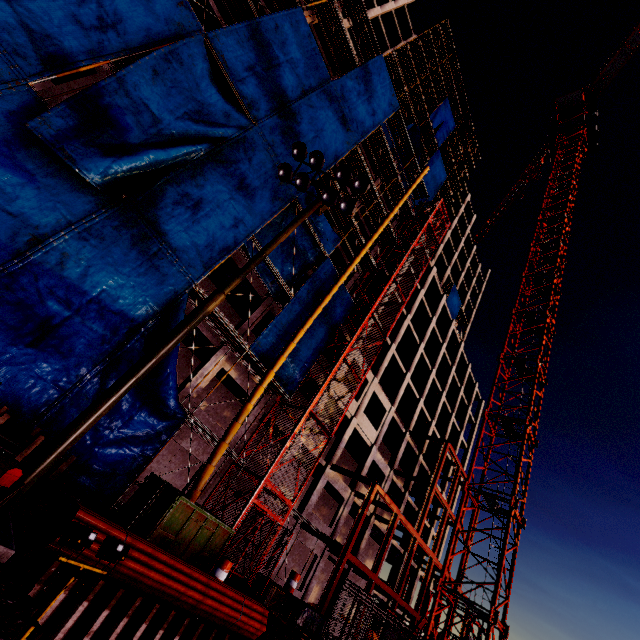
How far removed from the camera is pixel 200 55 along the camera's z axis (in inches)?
551

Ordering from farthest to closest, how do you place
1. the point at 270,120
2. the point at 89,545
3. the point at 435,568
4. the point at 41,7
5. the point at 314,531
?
the point at 435,568, the point at 314,531, the point at 270,120, the point at 41,7, the point at 89,545

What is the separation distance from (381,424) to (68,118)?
88.4 feet

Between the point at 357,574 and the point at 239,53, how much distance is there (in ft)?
111

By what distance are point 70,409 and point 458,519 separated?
1875 centimetres

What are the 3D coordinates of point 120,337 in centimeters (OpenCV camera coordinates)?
(-736, 65, 1180)

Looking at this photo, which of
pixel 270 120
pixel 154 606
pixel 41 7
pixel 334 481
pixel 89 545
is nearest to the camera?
pixel 89 545

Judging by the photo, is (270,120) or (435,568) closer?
(270,120)

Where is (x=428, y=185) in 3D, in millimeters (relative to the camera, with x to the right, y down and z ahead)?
(13425, -16642, 39594)

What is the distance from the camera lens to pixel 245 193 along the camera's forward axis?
51.7 feet

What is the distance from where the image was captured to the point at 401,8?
40.3 meters

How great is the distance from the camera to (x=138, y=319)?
40.2 feet

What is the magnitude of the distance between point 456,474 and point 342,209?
29198 millimetres

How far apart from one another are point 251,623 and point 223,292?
29.8 feet

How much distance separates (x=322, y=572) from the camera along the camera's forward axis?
1101 inches

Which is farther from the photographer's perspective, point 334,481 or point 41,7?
point 334,481

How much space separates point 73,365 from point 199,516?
22.0 feet

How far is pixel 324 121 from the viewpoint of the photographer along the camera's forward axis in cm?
1998

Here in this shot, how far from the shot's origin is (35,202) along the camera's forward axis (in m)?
10.1

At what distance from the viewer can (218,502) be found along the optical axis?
14.6 m

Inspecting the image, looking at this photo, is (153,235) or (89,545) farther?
(153,235)

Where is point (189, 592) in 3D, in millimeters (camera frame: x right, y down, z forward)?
(-3086, 6443, 7566)

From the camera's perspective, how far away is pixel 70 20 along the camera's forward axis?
1084 cm
